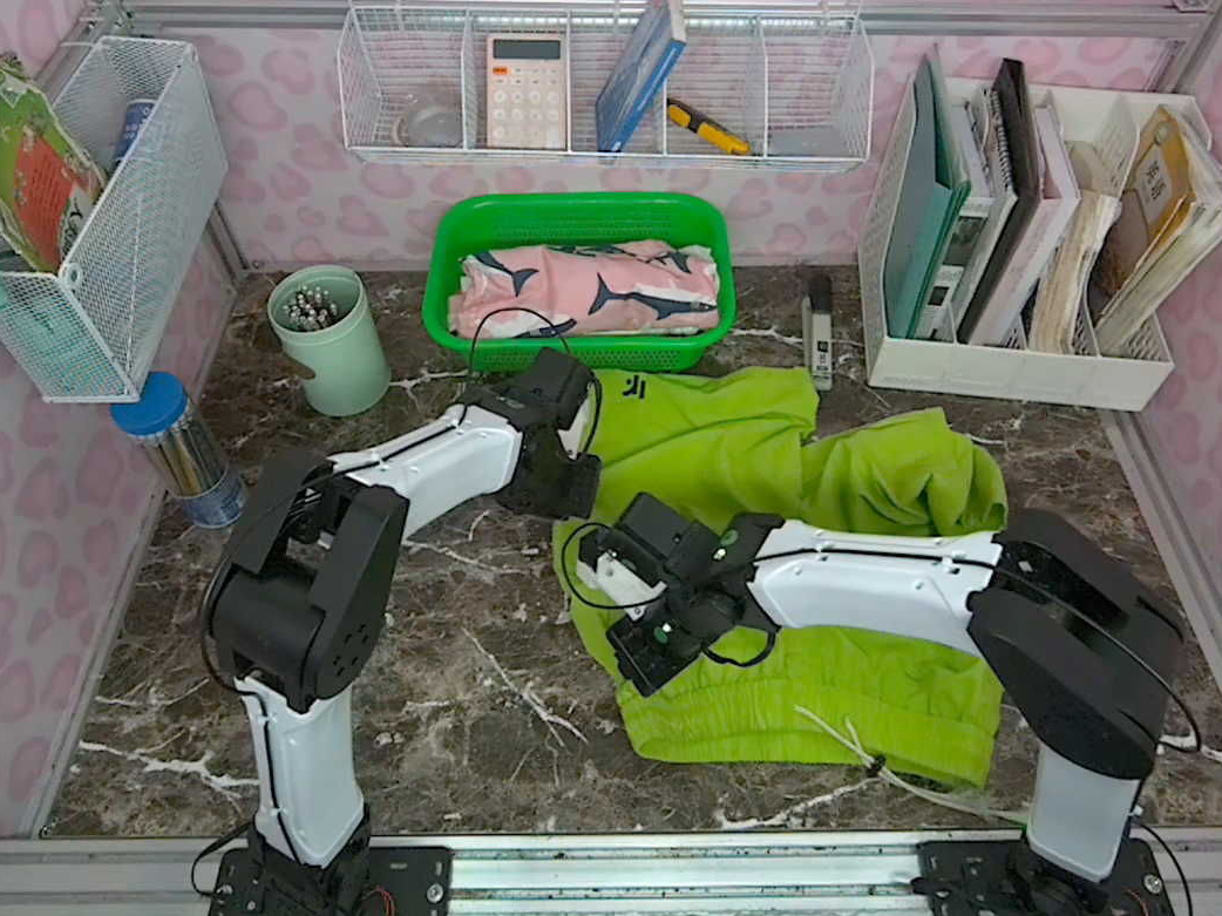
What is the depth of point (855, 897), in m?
0.758
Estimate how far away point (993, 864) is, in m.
0.754
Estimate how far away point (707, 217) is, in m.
1.180
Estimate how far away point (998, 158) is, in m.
0.944
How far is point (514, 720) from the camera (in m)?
0.847
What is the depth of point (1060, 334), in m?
1.006
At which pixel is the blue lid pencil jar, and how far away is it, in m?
(180, 454), 0.879 m
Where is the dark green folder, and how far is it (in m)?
(928, 205), 0.898 m
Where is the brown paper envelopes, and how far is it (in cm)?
(1186, 204), 92.4 cm
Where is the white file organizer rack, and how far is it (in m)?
(1017, 237), 0.906 m
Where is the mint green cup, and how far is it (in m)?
(320, 317), 0.945 m
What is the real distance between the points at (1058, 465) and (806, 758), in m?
0.466
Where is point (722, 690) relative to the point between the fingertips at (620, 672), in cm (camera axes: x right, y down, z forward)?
9.8, 1.0, -1.7
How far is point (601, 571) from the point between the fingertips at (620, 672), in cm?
11.8
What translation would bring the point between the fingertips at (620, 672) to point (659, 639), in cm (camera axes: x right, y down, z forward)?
3.2, -6.7, -10.1
